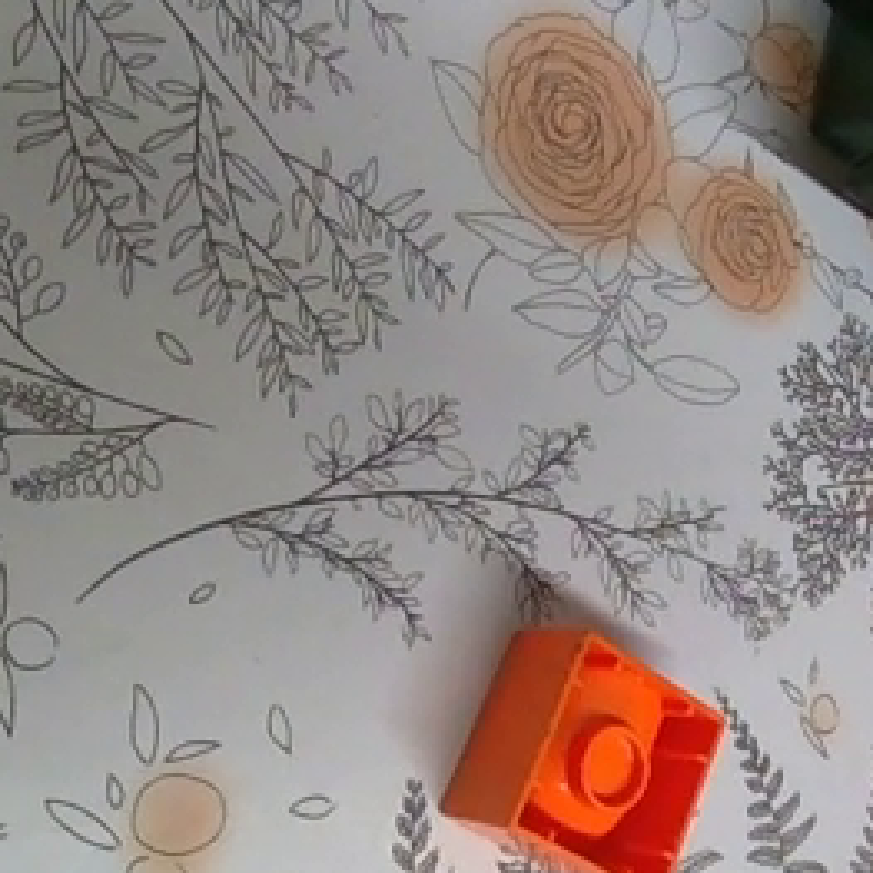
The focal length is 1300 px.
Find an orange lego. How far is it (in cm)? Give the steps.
Pixel: (589, 755)
Edges: (481, 707), (697, 801)
Apparent size = √((697 − 481)² + (801 − 707)²) = 236 px
True size ≈ 3.7 cm
Depth = focal length × true size ÷ apparent size = 1300 × 3.7 ÷ 236 = 20.4 cm
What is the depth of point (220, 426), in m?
0.181
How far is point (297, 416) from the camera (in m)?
0.187
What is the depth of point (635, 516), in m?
0.223
